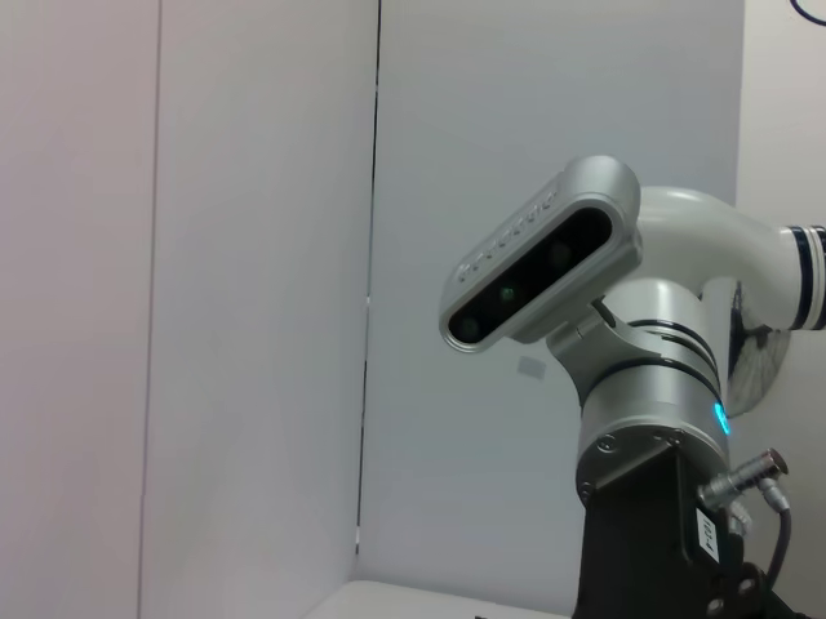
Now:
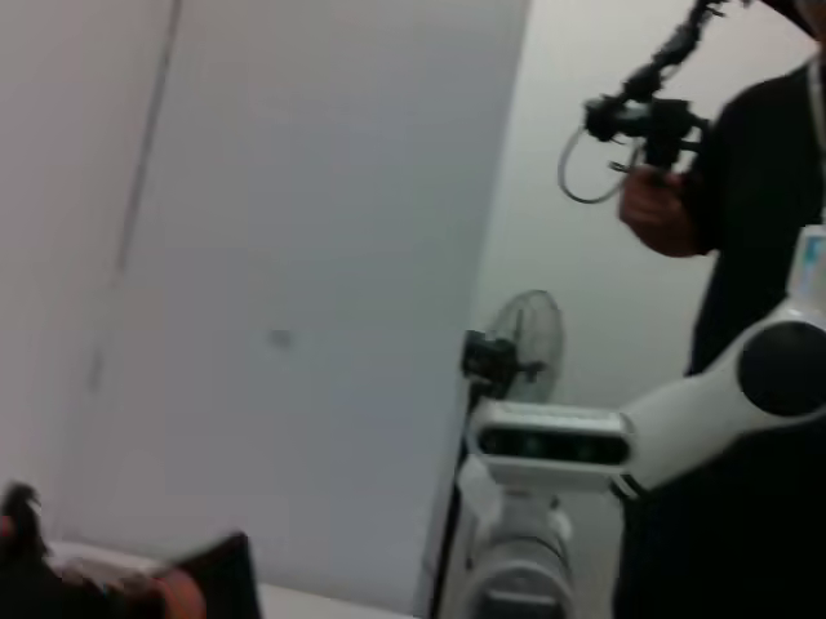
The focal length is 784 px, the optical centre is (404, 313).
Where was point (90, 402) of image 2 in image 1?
[361, 444]
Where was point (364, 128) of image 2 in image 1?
[587, 143]
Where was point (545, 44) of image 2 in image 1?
out of view
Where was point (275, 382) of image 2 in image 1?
[531, 409]
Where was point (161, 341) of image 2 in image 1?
[417, 380]
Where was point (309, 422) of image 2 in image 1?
[571, 446]
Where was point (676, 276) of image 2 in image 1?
out of view
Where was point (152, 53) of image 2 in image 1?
[372, 110]
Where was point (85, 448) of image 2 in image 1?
[363, 486]
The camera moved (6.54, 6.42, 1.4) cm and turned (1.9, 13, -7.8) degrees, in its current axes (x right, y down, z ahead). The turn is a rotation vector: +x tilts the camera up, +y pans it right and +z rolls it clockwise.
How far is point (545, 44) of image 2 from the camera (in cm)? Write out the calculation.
Same point in image 1: out of view, so can't triangulate
Estimated depth ≈ 260.5 cm
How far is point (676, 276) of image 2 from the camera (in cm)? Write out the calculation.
Same point in image 1: out of view, so can't triangulate
Estimated depth ≈ 252.5 cm
